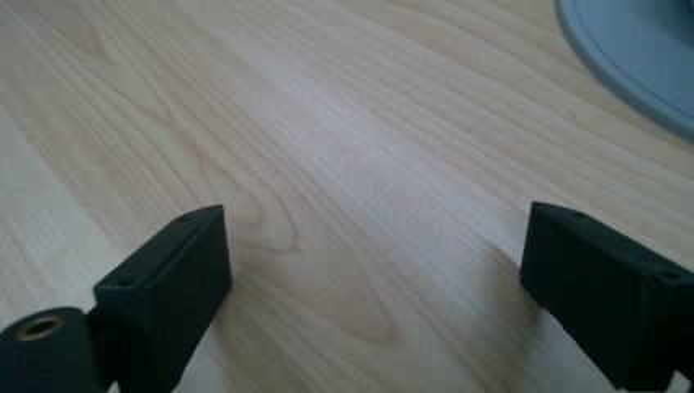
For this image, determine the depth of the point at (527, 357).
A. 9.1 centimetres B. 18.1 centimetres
A.

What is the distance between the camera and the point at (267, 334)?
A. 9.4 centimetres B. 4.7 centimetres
A.

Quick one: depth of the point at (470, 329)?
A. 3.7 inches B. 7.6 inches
A.

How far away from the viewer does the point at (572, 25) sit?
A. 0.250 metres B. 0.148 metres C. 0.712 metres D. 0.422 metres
B.

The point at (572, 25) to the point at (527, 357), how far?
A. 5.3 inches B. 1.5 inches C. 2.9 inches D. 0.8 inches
A.

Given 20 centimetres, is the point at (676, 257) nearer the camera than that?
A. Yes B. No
A.

